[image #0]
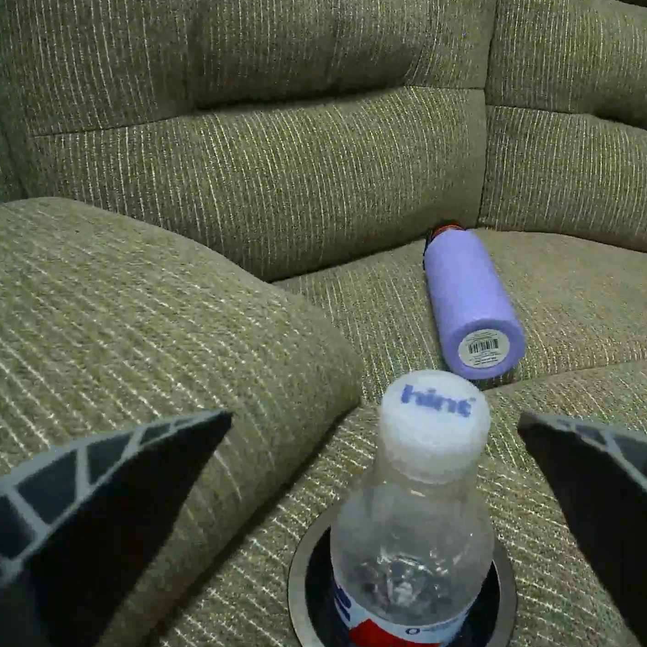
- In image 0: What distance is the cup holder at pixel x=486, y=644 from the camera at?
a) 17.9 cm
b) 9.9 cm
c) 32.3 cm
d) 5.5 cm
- a) 17.9 cm
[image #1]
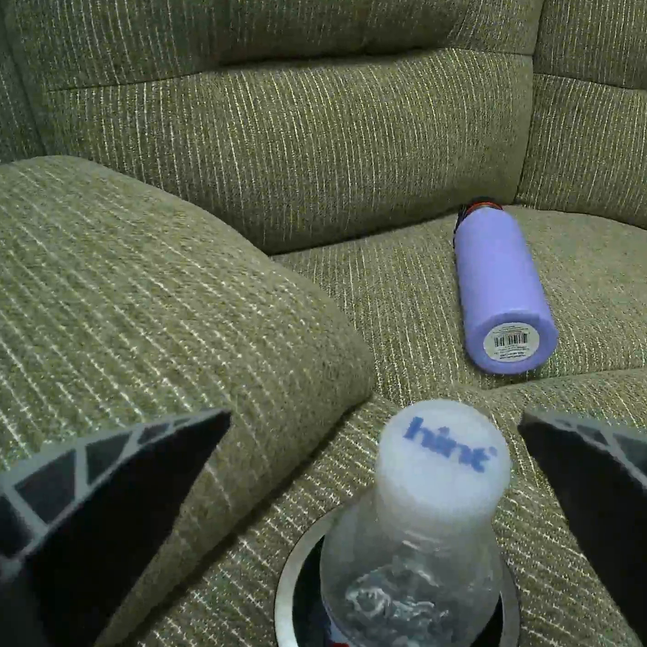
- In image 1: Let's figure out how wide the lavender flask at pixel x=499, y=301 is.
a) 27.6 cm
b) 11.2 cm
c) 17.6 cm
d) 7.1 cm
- d) 7.1 cm
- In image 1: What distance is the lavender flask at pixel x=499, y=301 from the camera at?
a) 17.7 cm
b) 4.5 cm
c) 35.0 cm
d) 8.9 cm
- c) 35.0 cm
